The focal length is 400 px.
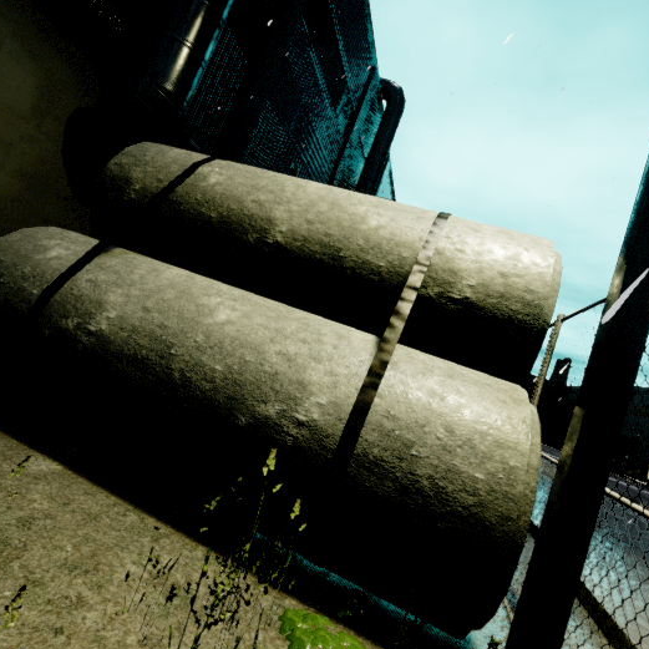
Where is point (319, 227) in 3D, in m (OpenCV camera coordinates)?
(-0.05, -1.07, 4.33)

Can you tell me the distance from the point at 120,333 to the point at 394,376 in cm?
240

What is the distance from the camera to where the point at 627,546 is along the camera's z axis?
787 centimetres

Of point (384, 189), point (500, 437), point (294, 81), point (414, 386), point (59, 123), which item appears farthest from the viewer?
point (384, 189)

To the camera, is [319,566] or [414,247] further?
[414,247]

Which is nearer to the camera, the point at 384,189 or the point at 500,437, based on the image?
the point at 500,437

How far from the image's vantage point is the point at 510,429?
114 inches

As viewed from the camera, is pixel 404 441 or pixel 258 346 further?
pixel 258 346

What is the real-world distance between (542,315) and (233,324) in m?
2.85

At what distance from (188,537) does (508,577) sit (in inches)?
89.2

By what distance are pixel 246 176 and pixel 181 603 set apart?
425 cm

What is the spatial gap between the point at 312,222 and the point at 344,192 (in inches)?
27.2

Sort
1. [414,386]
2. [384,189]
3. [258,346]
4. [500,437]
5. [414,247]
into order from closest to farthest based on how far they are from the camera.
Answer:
1. [500,437]
2. [414,386]
3. [258,346]
4. [414,247]
5. [384,189]

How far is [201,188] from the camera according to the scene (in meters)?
4.78

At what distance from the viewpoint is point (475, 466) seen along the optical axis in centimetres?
274

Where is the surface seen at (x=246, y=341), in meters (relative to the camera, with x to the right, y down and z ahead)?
(-0.66, 0.14, 3.38)

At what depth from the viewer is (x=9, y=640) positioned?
1835 millimetres

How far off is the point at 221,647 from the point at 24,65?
7611mm

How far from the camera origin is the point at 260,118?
38.0ft

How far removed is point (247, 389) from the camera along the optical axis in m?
3.17

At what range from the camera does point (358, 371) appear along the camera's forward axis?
3.20m

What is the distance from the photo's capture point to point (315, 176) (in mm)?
16585

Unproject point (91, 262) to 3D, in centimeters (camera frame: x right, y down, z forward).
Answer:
(-238, -65, 408)
